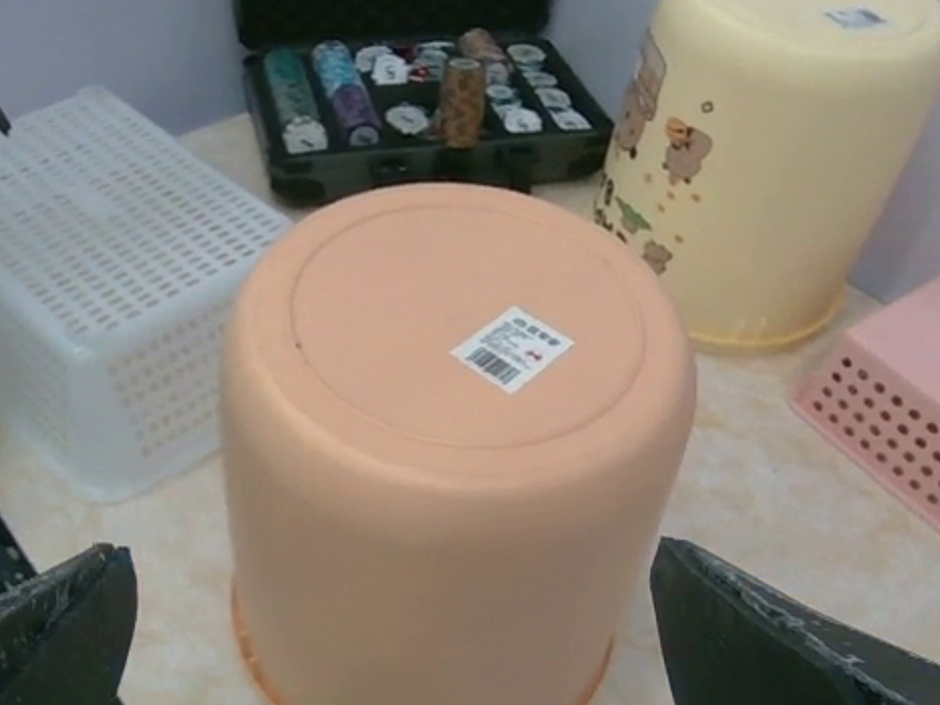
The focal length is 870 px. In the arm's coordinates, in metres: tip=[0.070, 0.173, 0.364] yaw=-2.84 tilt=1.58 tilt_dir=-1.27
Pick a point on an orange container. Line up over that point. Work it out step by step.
Orange container: at (461, 363)
Going straight down, the gripper lands: below the image
Gap right in the image: about 0.030 m
Gap up in the image: about 0.169 m
Image right, in the arm's axes = (cos(yaw), sin(yaw)) = (cos(-2.84), sin(-2.84)) = (-0.955, -0.297)
Image up, in the arm's axes = (-sin(yaw), cos(yaw)) = (0.297, -0.955)
Move = gap right * image right + gap up * image up = 0.030 * (-0.955, -0.297) + 0.169 * (0.297, -0.955) = (0.022, -0.170) m
Target = tip + move = (0.070, 0.173) + (0.022, -0.170) = (0.092, 0.003) m
Length of the move = sqrt(0.022^2 + (-0.170)^2) = 0.171 m
Lined up to begin with (within 0.02 m)? 0.171 >= 0.02, so no
